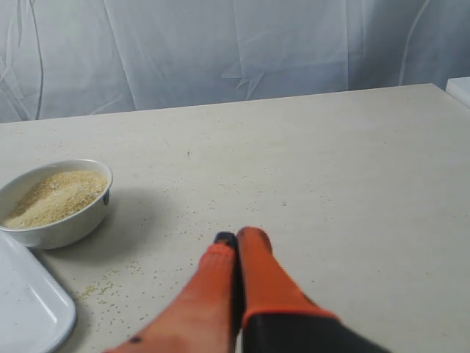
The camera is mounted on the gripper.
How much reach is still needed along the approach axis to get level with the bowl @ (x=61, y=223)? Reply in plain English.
The gripper's remaining advance to be level with the bowl @ (x=61, y=223) is 196 mm.

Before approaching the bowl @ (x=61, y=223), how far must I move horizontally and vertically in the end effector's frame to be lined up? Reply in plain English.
To line the gripper up with the bowl @ (x=61, y=223) in its own frame, it should move 159 mm to the left and 97 mm down.

